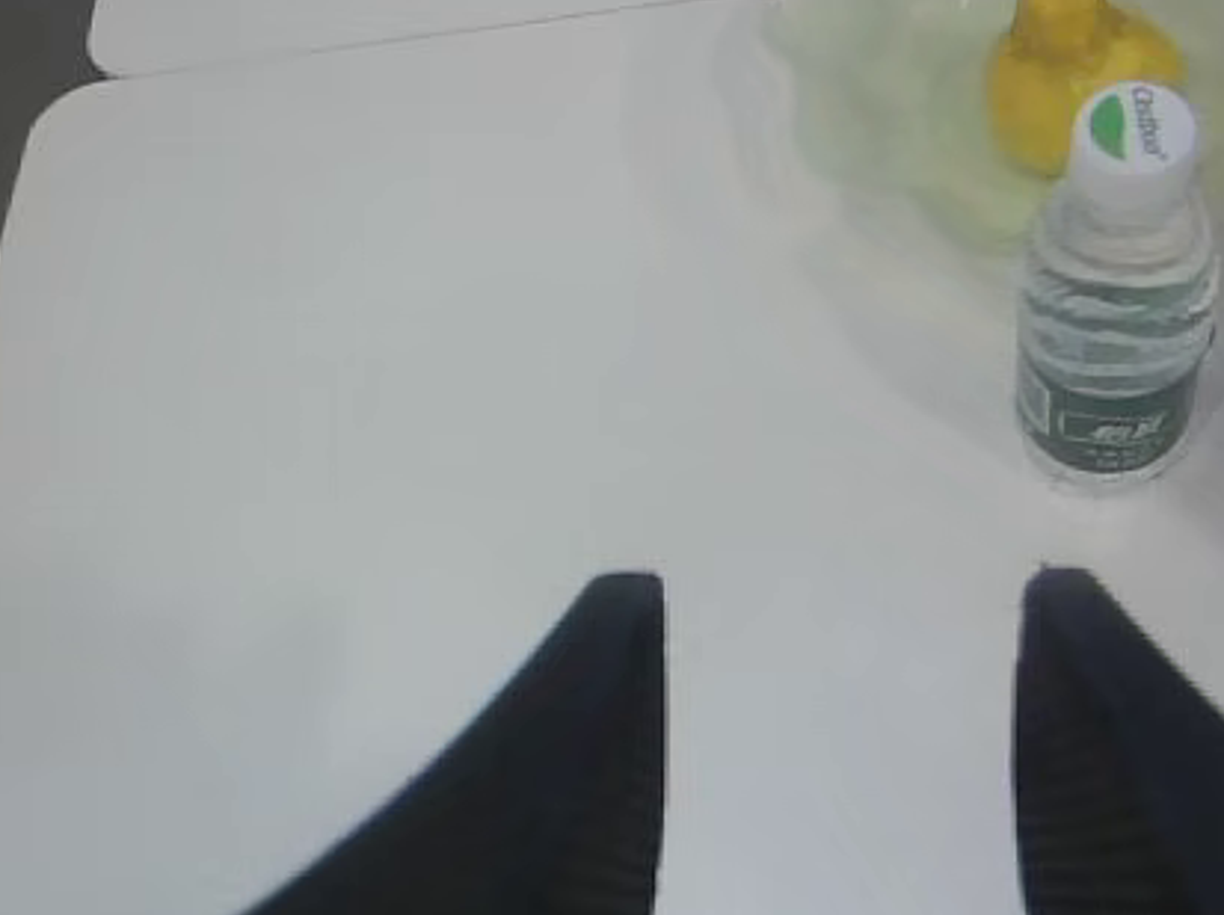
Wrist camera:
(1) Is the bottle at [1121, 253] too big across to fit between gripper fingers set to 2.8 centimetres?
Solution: Yes
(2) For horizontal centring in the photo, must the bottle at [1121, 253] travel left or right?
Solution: Left
